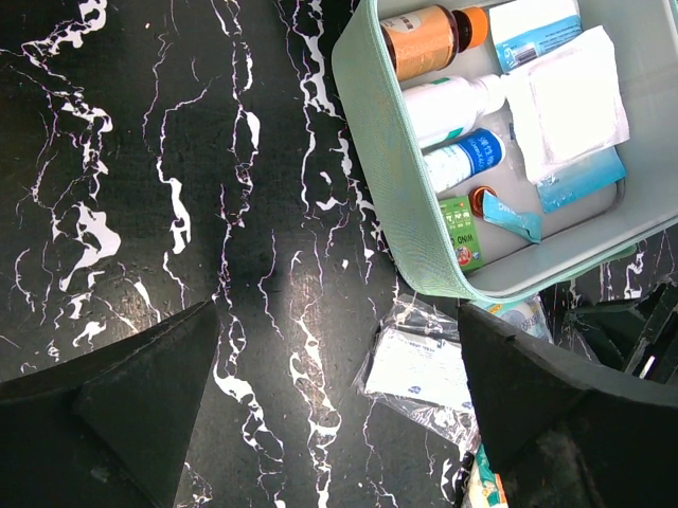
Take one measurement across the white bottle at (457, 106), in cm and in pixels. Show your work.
Actual span ~ 4.2 cm
Endpoints: (448, 77), (466, 132)
Span in pixels = sqrt((466 - 448)**2 + (132 - 77)**2) = 58 px
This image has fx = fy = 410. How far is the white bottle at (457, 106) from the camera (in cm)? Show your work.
Distance = focal length * actual span / span in pixels = 410 * 4.2 / 58 = 29.7 cm
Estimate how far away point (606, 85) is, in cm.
34.5
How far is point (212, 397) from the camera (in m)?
0.293
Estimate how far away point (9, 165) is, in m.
0.259
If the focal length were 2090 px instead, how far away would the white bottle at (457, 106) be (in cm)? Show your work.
Distance = focal length * actual span / span in pixels = 2090 * 4.2 / 58 = 151.3 cm
